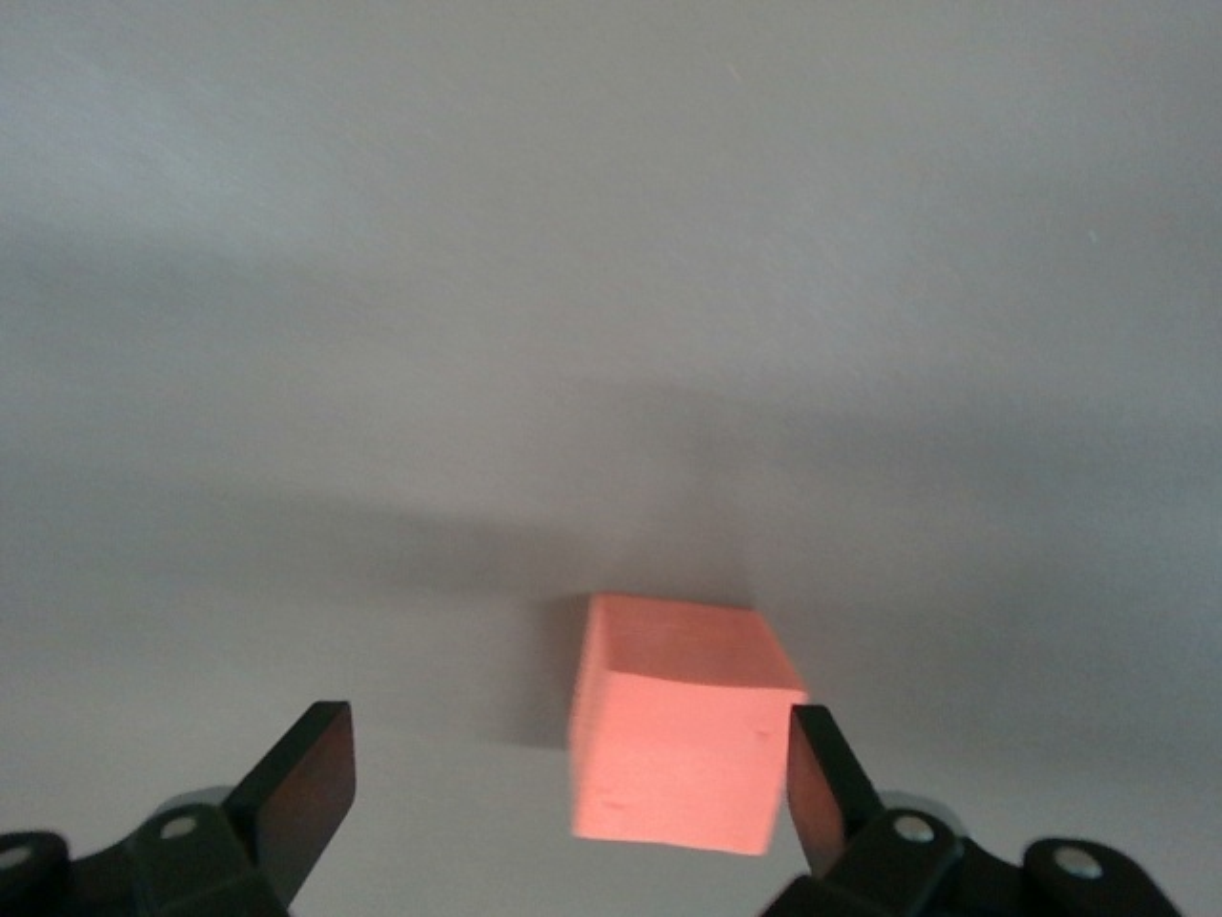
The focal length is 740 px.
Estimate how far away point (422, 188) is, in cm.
23.4
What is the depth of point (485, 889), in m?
0.295
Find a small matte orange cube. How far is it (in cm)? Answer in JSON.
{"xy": [684, 736], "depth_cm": 22.1}
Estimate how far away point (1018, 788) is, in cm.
30.3
